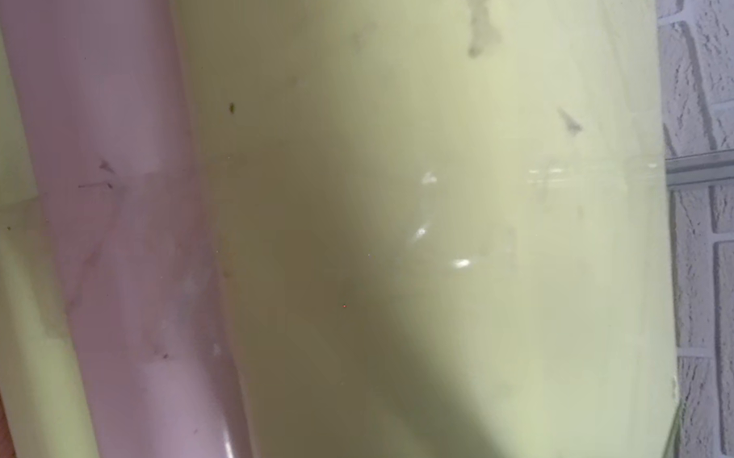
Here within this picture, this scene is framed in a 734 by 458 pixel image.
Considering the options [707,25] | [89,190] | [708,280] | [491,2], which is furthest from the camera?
[708,280]

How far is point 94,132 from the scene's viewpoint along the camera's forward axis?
12.7cm

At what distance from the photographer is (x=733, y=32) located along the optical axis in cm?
58.7

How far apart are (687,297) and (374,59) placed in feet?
2.613

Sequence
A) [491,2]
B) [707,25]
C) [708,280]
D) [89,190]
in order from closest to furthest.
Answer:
[491,2] → [89,190] → [707,25] → [708,280]

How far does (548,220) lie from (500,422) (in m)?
0.037

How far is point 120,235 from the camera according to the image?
0.131m

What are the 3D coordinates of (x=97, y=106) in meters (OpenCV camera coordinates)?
(-0.065, -0.028, 0.126)

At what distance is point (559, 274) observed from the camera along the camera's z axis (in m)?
0.113

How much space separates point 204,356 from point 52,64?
0.079m

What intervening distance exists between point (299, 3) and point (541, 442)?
0.275 feet

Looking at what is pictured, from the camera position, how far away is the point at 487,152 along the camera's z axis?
88 mm

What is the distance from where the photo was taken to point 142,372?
0.447 feet

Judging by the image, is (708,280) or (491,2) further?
(708,280)

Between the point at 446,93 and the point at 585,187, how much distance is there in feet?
0.187

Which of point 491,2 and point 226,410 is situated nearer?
point 491,2

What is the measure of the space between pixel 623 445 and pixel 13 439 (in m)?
0.220

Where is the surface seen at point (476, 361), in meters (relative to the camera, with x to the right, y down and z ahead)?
(0.018, 0.021, 0.093)

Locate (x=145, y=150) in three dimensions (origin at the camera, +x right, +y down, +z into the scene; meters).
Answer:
(-0.053, -0.017, 0.125)

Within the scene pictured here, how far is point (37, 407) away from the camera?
0.608 ft

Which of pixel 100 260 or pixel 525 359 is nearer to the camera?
pixel 525 359

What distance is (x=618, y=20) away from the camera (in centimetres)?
16.4

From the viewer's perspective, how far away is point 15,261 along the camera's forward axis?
0.585ft
